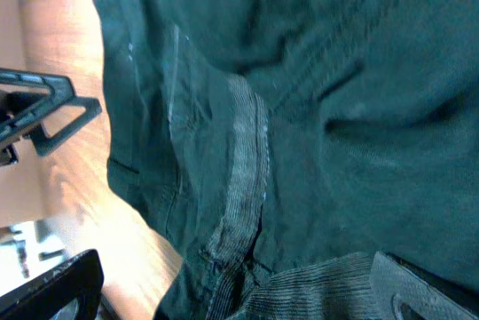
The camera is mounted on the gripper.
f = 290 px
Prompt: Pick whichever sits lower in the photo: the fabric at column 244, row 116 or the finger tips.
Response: The finger tips are lower in the photo.

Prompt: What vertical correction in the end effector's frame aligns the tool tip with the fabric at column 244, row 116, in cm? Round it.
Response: It's 3 cm up.

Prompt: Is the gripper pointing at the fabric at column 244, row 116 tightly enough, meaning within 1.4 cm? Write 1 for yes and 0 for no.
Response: 0

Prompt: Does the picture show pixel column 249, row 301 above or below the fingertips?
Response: In the picture, pixel column 249, row 301 is below the fingertips.

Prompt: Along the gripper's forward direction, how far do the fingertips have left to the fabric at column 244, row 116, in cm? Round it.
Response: About 8 cm, forward only.

